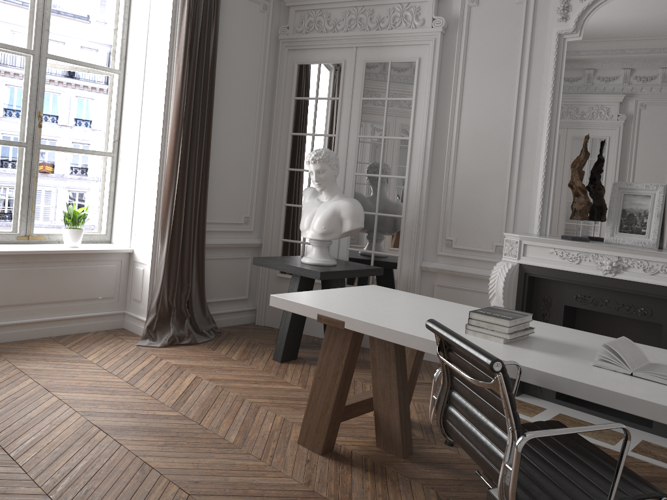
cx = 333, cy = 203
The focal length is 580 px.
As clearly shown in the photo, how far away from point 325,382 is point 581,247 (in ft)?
6.55

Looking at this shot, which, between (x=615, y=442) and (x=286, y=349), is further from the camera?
(x=286, y=349)

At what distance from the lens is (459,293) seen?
4707 millimetres

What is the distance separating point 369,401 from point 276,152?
2.87 meters

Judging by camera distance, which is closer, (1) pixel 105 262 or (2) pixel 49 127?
(1) pixel 105 262

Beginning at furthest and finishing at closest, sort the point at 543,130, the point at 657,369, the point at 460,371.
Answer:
the point at 543,130
the point at 657,369
the point at 460,371

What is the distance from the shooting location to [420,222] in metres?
4.80

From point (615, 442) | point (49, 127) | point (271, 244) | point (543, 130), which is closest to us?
point (615, 442)

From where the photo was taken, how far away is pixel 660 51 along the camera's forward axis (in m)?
3.88

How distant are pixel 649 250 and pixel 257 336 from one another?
3.16 meters

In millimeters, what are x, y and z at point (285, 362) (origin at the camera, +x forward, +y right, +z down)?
(4382, -364, 1216)

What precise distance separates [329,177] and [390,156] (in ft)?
2.38

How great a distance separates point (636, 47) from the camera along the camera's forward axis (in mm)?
3983

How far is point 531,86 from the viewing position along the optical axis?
177 inches

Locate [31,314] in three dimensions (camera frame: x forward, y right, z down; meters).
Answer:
(4.41, -2.31, 0.85)

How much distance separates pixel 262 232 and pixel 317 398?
9.25ft

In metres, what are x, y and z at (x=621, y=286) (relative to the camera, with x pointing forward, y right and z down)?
(3.62, 1.81, 0.52)

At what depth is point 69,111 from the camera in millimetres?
7506

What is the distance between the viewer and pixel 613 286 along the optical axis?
12.0ft

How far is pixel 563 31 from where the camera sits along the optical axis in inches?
169

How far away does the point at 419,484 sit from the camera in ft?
8.85

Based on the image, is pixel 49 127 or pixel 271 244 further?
pixel 49 127

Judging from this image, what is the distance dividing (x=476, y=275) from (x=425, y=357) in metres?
0.83
